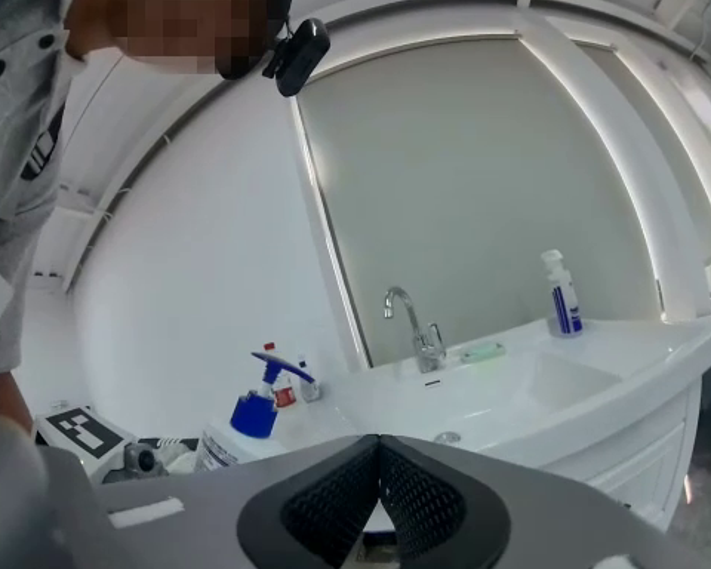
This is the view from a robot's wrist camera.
- the bottle @ 249,420 depth value: 4.9in
- the surface at 533,332 z-depth: 21.0in
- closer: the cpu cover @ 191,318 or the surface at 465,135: no cpu cover visible
